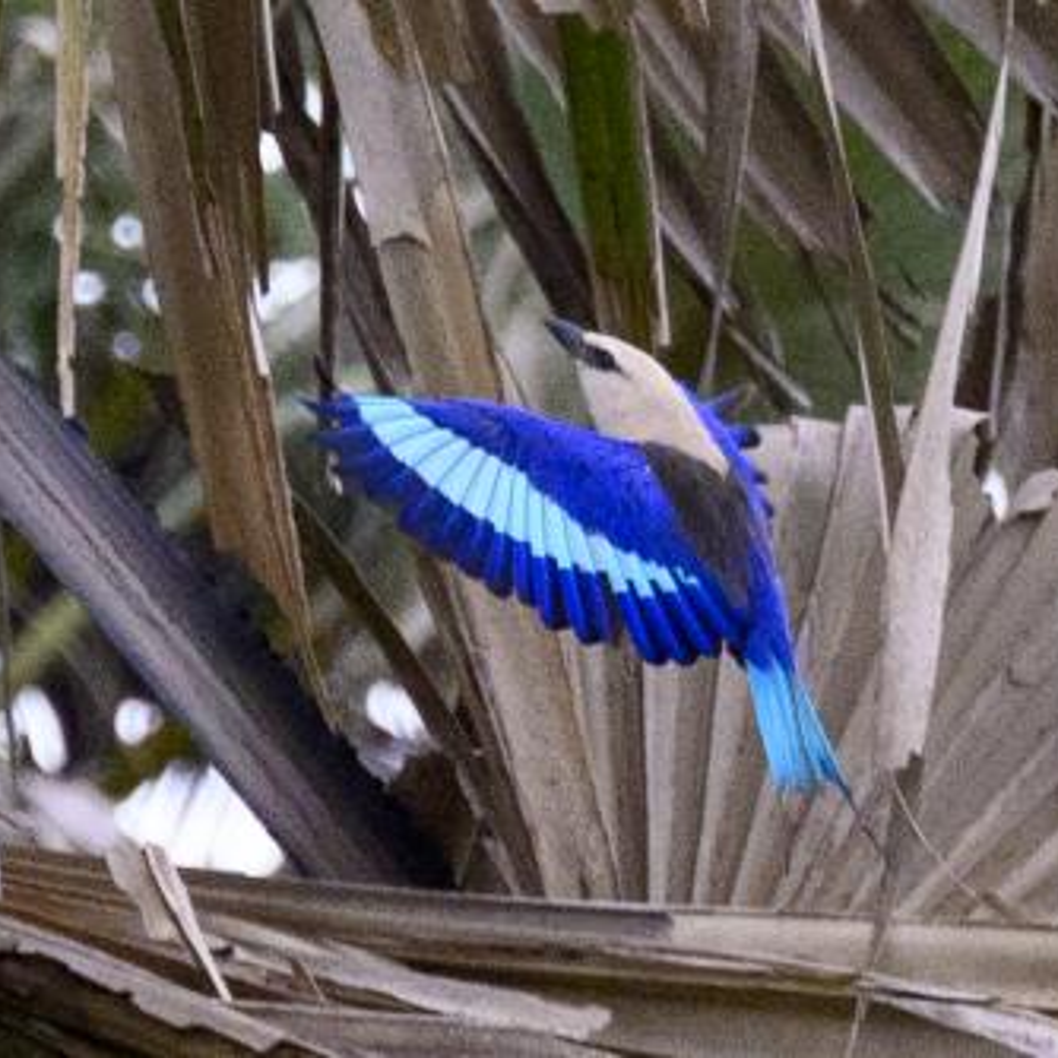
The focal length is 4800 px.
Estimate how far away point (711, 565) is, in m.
2.410
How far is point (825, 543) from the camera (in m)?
2.625
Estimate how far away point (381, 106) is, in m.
2.344
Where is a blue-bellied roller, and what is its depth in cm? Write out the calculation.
Location: (600, 524)
Edge pixels: (334, 397), (847, 790)
Size in the image = sqrt((847 - 334)^2 + (790 - 397)^2) = 646 px
True size ≈ 32.0 cm
Depth = focal length * true size / size in the image = 4800 * 32.0 / 646 = 237.8 cm
